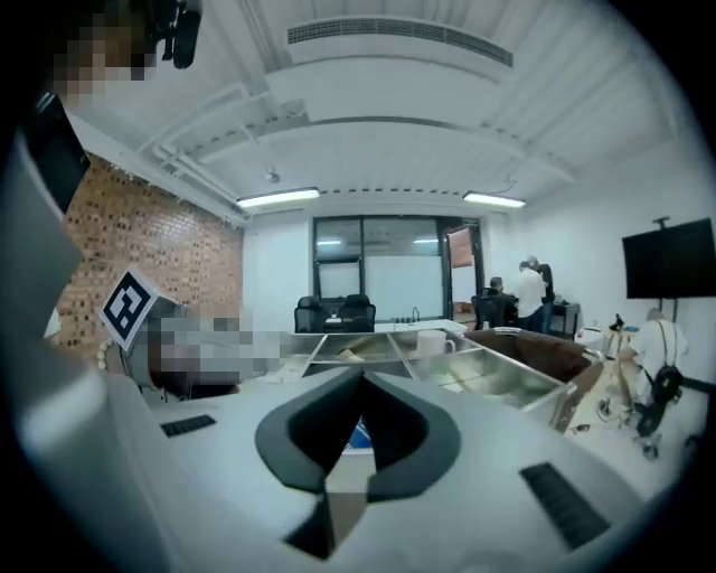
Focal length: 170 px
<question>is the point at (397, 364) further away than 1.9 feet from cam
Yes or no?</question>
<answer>No</answer>
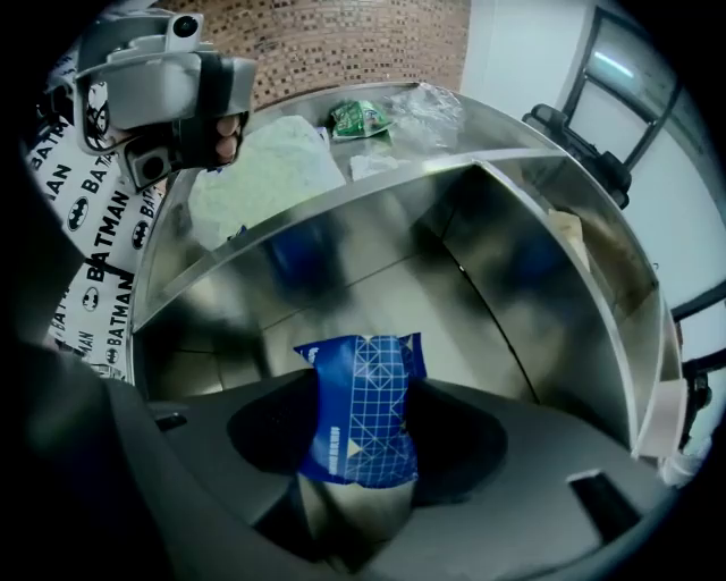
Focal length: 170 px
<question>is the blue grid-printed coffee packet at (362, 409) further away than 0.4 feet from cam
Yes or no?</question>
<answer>No</answer>
